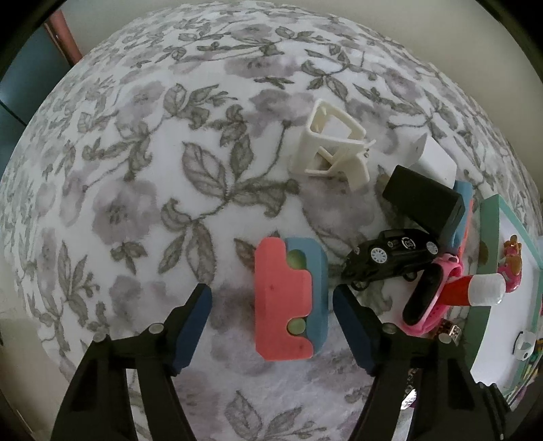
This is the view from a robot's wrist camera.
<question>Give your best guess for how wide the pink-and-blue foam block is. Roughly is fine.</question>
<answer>0.04 metres</answer>
